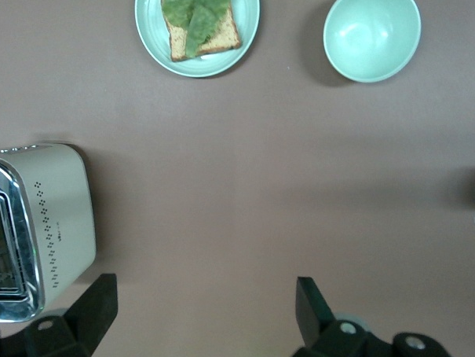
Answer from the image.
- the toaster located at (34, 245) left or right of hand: Left.
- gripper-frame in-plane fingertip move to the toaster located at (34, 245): Left: 26 centimeters, then down: 5 centimeters.
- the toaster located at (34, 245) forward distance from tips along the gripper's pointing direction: 25 centimeters.
